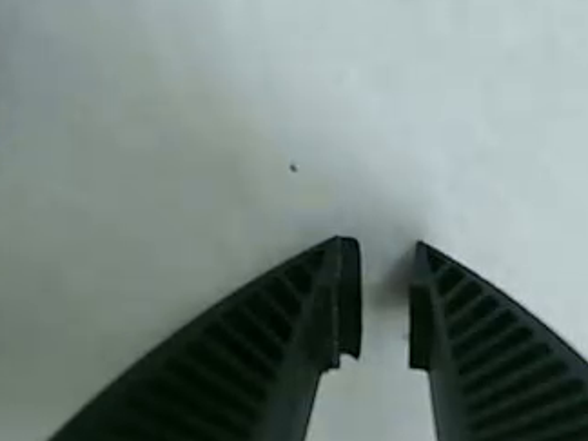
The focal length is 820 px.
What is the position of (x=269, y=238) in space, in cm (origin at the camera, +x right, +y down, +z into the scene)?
(-0.4, 0.3, 12.9)

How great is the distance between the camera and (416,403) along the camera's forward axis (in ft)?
0.455

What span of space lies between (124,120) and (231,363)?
0.041 metres

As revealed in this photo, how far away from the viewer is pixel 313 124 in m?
0.122

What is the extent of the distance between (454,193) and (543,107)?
0.019m

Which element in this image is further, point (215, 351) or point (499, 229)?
point (499, 229)

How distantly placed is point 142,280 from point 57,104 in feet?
0.097

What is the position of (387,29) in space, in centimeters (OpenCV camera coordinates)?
(1.3, -2.8, 11.6)

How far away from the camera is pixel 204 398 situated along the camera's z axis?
3.87 inches

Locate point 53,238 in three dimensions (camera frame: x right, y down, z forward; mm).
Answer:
(-36, 2, 130)

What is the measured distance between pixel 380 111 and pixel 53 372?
0.066 metres

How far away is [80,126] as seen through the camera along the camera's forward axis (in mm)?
123

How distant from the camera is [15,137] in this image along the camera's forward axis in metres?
0.124

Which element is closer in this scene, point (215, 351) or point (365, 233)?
point (215, 351)

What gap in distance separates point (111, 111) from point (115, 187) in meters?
0.012

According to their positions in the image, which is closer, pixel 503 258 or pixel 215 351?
pixel 215 351

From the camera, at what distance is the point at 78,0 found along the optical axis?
0.117 meters

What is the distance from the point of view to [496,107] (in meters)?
0.120

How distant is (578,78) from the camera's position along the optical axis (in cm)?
11.8

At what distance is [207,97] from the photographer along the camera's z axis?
0.397ft
